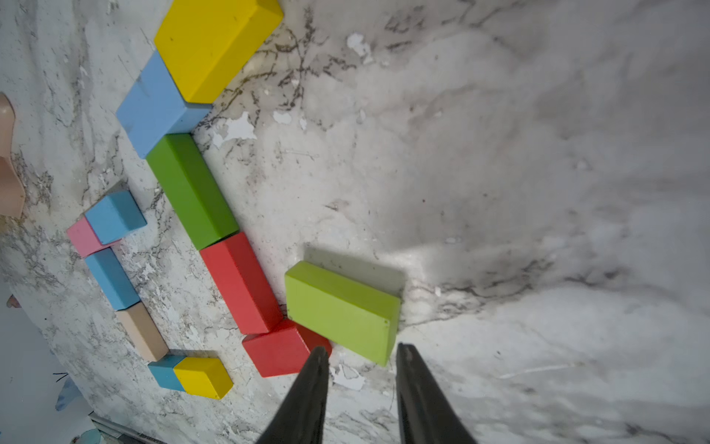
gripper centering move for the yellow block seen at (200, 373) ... Left by 14 cm and down by 12 cm
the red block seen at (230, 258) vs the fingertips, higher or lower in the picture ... Higher
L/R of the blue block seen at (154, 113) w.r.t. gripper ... Left
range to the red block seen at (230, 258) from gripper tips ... 10 cm
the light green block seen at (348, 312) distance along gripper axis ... 2 cm
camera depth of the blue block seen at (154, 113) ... 13 cm
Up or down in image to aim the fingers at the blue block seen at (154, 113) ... Up
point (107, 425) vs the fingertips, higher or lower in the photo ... Lower
